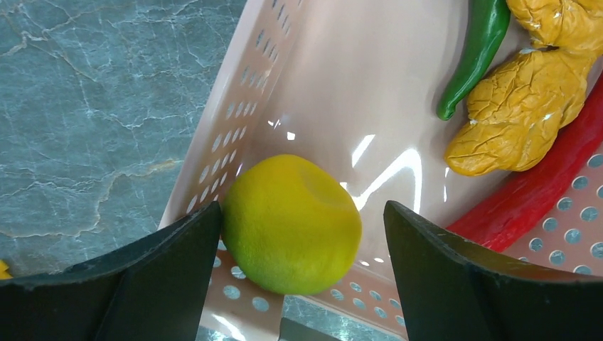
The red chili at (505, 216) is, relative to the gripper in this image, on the right.
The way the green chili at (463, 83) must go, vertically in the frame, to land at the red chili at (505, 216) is down.
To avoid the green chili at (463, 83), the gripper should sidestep left.
